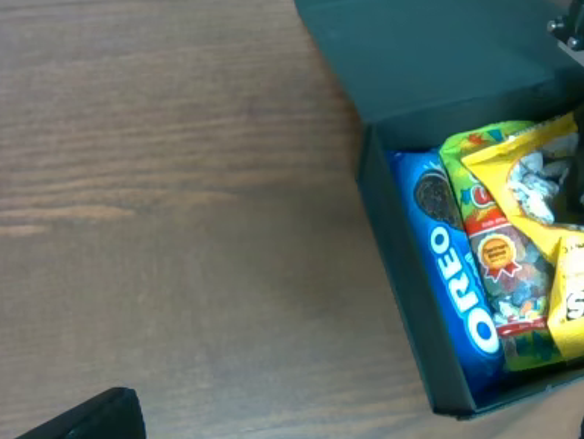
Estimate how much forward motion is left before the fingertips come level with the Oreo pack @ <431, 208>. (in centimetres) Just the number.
22.5
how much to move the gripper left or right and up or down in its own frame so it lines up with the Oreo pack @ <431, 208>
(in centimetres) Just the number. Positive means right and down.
(4.9, 4.6)
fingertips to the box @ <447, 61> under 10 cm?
no
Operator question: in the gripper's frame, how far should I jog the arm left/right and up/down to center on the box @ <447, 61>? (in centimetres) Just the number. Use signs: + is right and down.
(6.4, -4.0)
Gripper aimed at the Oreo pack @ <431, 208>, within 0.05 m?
no
